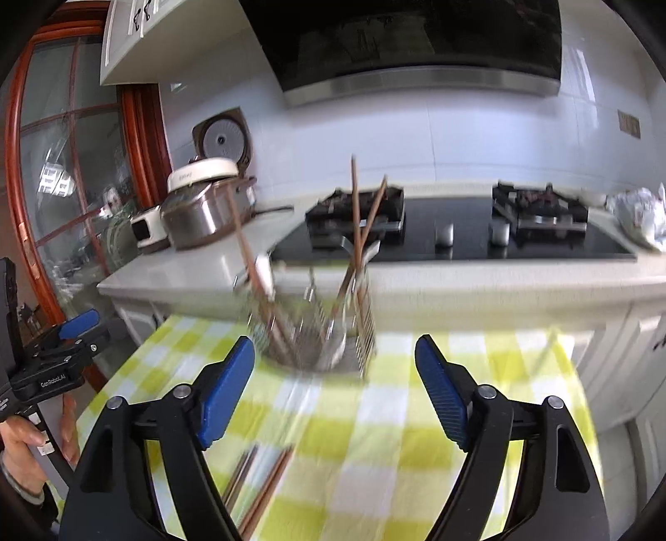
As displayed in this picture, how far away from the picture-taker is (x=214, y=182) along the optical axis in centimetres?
67.8

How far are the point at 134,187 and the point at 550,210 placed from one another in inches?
61.36

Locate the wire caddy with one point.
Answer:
(316, 333)

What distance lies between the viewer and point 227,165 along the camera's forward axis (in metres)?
0.717

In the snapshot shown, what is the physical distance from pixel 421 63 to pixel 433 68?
35 millimetres

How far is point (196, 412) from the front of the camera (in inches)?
2.59

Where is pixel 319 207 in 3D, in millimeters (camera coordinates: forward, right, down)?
(560, -33, -151)

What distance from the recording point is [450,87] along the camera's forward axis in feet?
1.965

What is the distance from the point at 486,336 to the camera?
0.333m

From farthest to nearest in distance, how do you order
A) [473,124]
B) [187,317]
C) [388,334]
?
1. [473,124]
2. [187,317]
3. [388,334]

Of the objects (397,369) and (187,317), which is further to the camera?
(187,317)

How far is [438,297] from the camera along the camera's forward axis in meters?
0.311

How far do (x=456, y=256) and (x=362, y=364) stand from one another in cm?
21.8

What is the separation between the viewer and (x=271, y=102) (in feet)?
2.533

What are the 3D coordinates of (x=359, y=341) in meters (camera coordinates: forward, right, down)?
(0.288, 0.029, 0.076)

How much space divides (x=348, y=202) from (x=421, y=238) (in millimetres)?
207

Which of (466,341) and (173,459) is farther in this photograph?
(466,341)

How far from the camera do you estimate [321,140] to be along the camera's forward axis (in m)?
0.812
